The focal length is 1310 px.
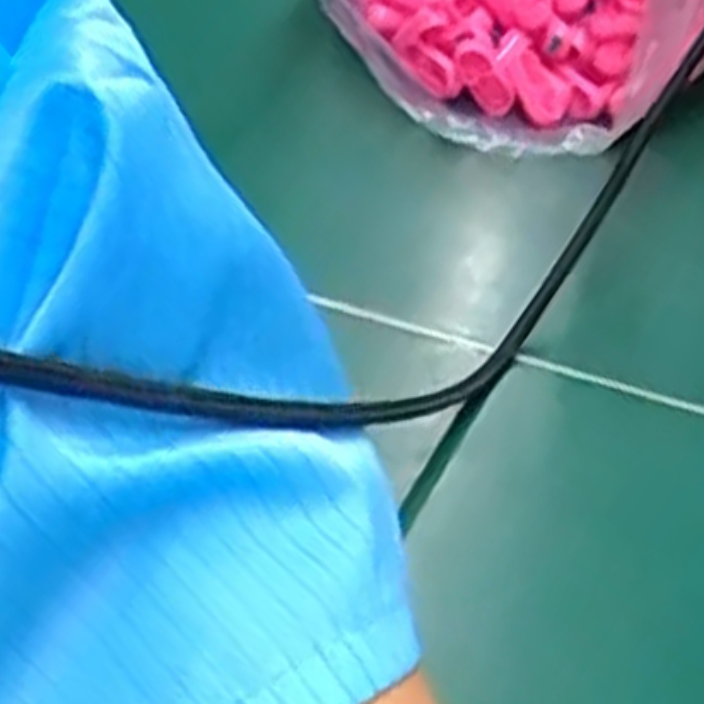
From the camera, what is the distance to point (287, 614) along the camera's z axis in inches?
8.95

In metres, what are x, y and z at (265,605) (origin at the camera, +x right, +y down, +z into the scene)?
(-0.015, 0.043, 0.228)

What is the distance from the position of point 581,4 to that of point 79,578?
0.411 meters

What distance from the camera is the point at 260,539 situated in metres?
0.235

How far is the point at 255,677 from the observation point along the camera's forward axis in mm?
220

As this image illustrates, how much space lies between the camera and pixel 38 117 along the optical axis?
0.738 ft

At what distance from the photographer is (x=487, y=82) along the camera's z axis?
21.19 inches

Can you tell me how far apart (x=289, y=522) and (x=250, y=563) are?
0.011 m

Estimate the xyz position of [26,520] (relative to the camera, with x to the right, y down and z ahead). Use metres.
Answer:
(-0.052, 0.027, 0.215)

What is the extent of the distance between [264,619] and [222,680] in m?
0.012

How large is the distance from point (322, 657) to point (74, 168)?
0.304 ft

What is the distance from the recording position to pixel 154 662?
22.1 cm

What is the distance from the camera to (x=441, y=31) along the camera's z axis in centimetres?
53.8

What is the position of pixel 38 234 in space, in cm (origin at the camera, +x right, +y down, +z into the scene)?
(-5.2, -2.0, 22.3)

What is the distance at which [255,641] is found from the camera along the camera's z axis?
223mm

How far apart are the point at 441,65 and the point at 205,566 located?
352mm

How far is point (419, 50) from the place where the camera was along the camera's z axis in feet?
1.794
